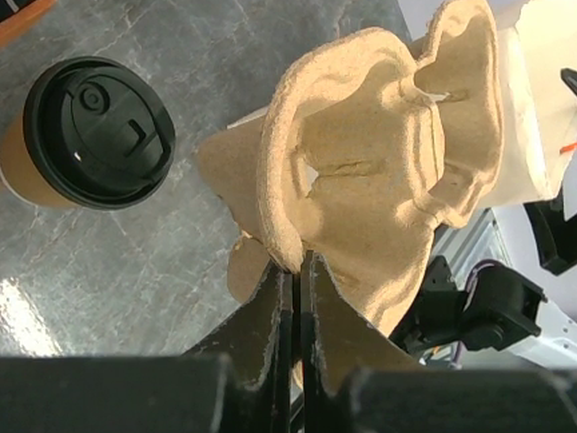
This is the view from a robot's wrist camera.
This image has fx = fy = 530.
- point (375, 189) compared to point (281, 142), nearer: point (281, 142)
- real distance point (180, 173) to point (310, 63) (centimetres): 33.1
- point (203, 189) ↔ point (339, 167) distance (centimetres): 27.7
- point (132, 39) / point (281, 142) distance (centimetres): 35.6
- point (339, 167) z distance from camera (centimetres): 20.4
